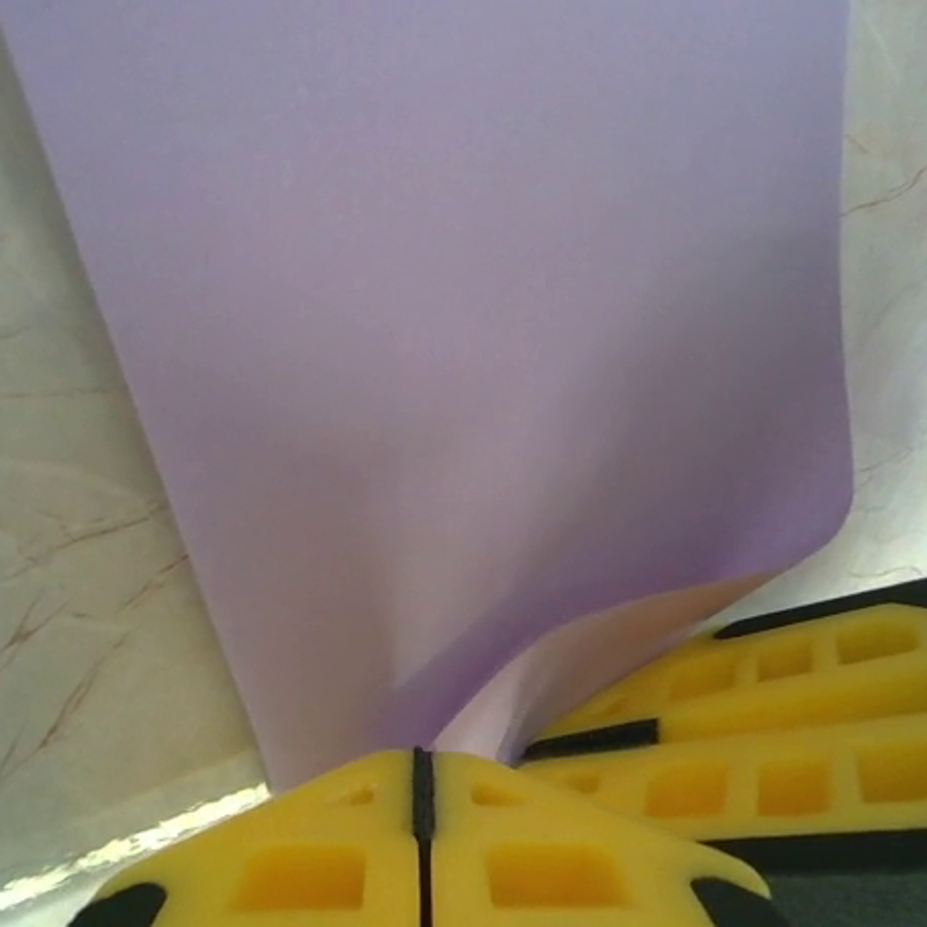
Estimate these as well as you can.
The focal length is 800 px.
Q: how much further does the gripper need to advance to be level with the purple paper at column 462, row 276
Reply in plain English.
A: Moving straight along its axis, the tool tip reaches the level of the purple paper at column 462, row 276 after 1.7 cm.
